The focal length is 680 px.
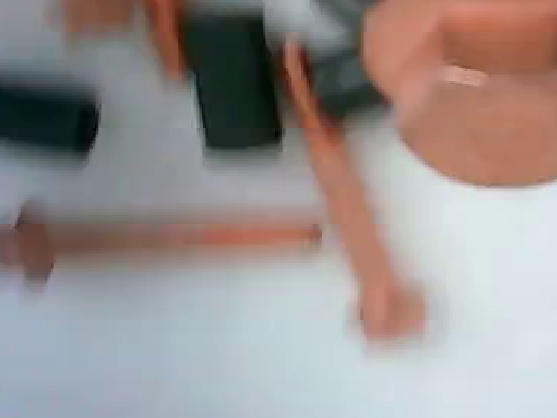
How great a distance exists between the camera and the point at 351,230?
0.318 m

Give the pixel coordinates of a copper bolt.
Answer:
(503, 71)

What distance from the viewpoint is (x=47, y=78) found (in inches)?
12.88

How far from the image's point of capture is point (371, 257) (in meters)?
0.316

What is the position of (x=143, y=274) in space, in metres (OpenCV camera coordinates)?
(-0.061, 0.030, 0.317)

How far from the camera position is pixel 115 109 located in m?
0.327

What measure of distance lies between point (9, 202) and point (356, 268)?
0.161m

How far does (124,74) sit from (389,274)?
6.22 inches

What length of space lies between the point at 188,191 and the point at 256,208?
33 mm

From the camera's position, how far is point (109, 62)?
33.0 centimetres

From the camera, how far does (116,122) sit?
32.6cm

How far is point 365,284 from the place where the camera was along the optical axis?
0.315 meters

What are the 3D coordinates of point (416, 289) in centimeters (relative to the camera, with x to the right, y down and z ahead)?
(6.5, 3.8, 32.3)

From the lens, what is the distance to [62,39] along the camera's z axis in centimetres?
33.0
